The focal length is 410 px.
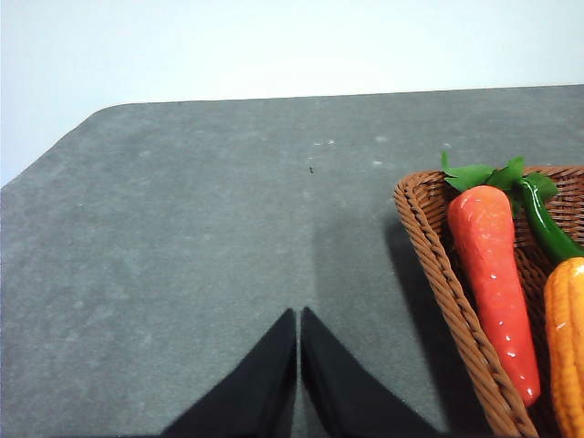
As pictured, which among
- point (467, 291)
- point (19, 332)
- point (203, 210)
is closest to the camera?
point (467, 291)

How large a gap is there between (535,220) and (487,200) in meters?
0.049

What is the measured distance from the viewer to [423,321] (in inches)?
11.13

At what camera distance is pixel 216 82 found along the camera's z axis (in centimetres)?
70.7

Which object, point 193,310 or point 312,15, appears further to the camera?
point 312,15

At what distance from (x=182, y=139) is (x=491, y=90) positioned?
0.522 m

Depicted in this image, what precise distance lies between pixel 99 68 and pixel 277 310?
59.7cm

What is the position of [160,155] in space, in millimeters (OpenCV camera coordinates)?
(-184, -81, 534)

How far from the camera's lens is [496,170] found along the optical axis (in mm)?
316

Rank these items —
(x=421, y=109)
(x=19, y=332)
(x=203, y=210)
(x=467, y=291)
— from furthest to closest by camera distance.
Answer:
(x=421, y=109), (x=203, y=210), (x=19, y=332), (x=467, y=291)

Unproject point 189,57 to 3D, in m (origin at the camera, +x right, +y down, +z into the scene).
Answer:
(-0.188, -0.264, 0.686)

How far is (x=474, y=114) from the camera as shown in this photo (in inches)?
24.31

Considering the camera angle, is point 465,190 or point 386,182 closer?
point 465,190

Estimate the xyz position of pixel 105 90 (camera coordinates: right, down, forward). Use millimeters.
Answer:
(-338, -218, 710)

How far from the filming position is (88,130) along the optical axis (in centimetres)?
63.0

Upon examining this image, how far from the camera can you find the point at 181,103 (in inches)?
28.75

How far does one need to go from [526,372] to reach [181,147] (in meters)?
0.473

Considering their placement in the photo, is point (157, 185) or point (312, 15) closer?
point (157, 185)

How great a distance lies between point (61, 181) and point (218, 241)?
238 mm

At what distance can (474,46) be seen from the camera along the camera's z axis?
689mm

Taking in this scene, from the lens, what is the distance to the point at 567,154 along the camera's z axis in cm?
49.0

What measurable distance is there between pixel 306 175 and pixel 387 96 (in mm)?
322

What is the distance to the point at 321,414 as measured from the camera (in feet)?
0.280
